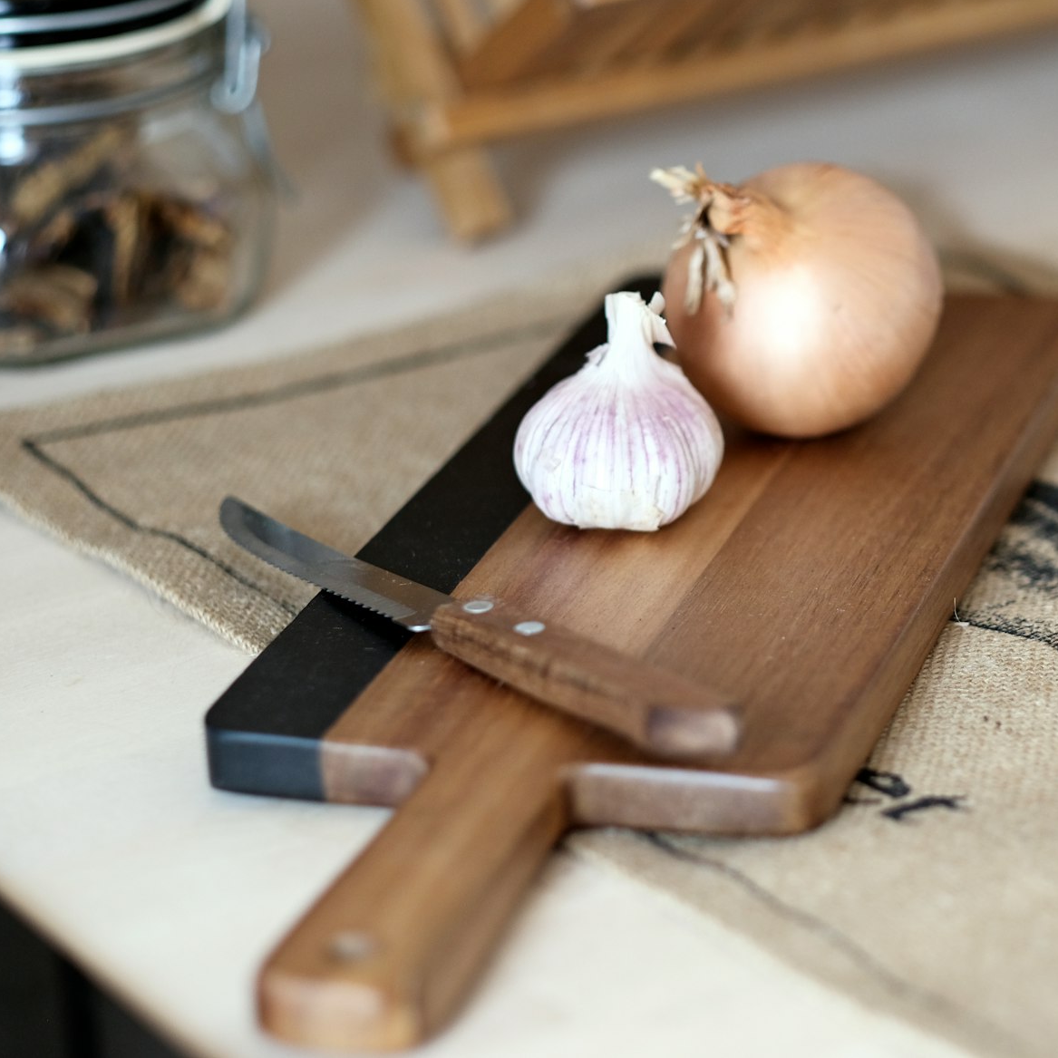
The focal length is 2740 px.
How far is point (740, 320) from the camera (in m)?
0.860
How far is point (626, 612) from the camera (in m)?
0.796
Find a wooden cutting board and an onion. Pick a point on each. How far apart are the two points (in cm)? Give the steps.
Wooden cutting board: at (684, 603), depth ≈ 80.3 cm
Onion: at (799, 295), depth ≈ 85.6 cm
Offset across the image ≈ 9.9 cm
Depth offset = 85.6 − 80.3 = 5.3 cm
Straight-line distance = √(offset across the image² + depth offset²) = √(9.9² + 5.3²) = 11.2 cm
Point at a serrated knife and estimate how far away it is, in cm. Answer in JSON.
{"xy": [509, 645], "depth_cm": 75.8}
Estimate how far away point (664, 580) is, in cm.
81.3
